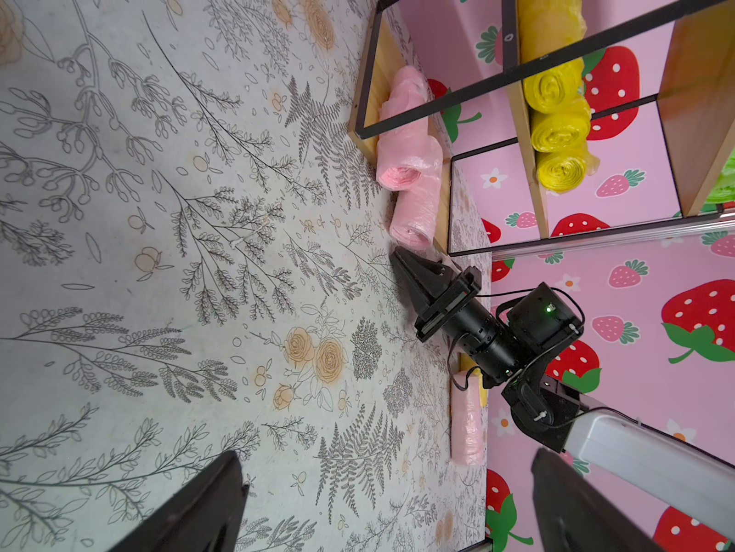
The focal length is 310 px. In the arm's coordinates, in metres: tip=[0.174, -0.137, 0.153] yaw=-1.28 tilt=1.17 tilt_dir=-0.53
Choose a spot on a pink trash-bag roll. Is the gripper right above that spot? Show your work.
Pink trash-bag roll: pixel (411, 228)
Where the gripper would land: (160, 418)
Gap right in the picture ≈ 0.237 m
Gap up in the picture ≈ 0.178 m
Picture right, in the arm's axes = (cos(yaw), sin(yaw)) = (cos(-1.28), sin(-1.28)) = (0.287, -0.958)
Picture up, in the arm's axes = (-sin(yaw), cos(yaw)) = (0.958, 0.287)
Move = gap right × picture right + gap up × picture up = 0.237 × (0.287, -0.958) + 0.178 × (0.958, 0.287) = (0.239, -0.176) m
New position = tip + move = (0.174, -0.137) + (0.239, -0.176) = (0.413, -0.313) m
Distance to move = √(0.239² + (-0.176)²) = 0.297 m
Lined up (within 0.02 m)? 0.297 ≥ 0.02, so no
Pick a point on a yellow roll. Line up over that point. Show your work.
Yellow roll: pixel (562, 129)
Where the gripper would land: (160, 418)
Gap right in the picture ≈ 0.224 m
Gap up in the picture ≈ 0.235 m
Picture right, in the arm's axes = (cos(yaw), sin(yaw)) = (cos(-1.28), sin(-1.28)) = (0.287, -0.958)
Picture up, in the arm's axes = (-sin(yaw), cos(yaw)) = (0.958, 0.287)
Move = gap right × picture right + gap up × picture up = 0.224 × (0.287, -0.958) + 0.235 × (0.958, 0.287) = (0.289, -0.147) m
New position = tip + move = (0.174, -0.137) + (0.289, -0.147) = (0.463, -0.284) m
Distance to move = √(0.289² + (-0.147)²) = 0.324 m
Lined up before the move (within 0.02 m)? 0.324 ≥ 0.02, so no
